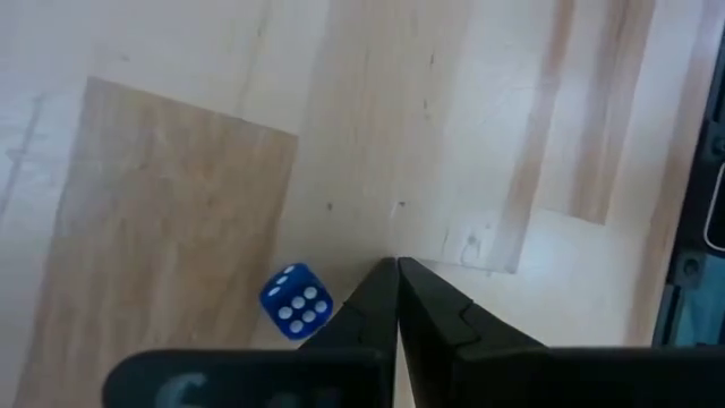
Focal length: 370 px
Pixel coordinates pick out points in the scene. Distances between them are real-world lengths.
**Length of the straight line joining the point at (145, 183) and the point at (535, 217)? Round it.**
12 centimetres

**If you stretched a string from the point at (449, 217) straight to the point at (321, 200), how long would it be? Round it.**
4 centimetres

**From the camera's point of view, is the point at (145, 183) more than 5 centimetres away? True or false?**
true

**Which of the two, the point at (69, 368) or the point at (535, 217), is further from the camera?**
the point at (535, 217)

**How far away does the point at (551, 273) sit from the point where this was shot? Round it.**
13 centimetres

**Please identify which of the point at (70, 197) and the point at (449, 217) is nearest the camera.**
the point at (70, 197)

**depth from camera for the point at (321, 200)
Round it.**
9 centimetres

